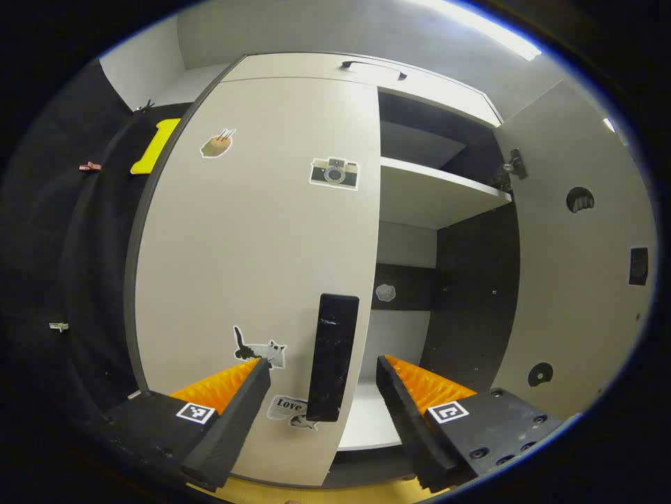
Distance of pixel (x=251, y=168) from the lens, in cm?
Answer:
20.5 cm
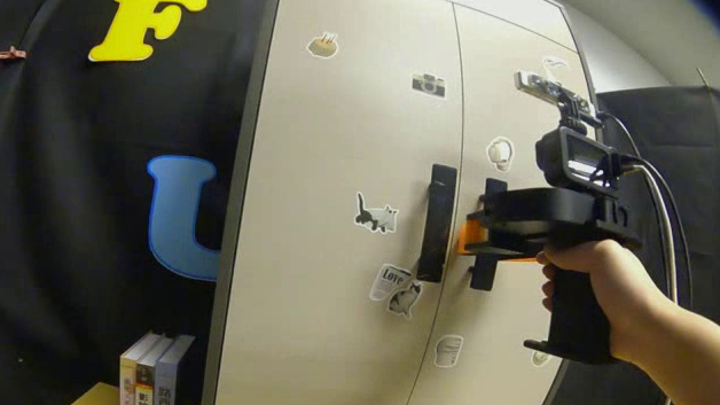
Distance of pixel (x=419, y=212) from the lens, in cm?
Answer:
44.0 cm
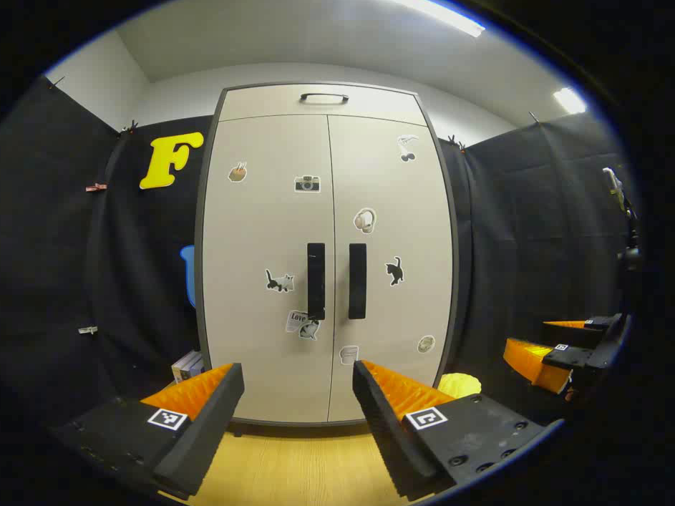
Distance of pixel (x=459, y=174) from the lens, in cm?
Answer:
101.9 cm
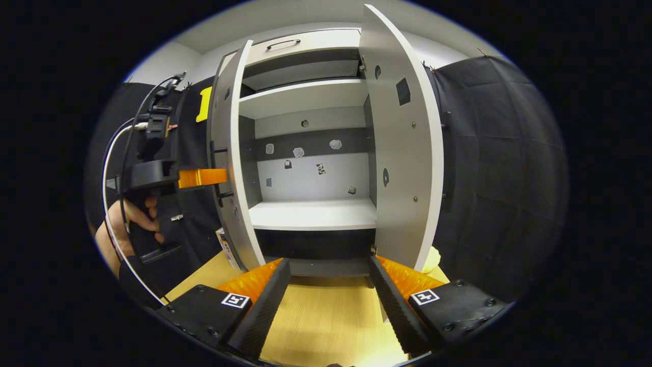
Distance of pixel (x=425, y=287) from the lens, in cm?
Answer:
6.2 cm
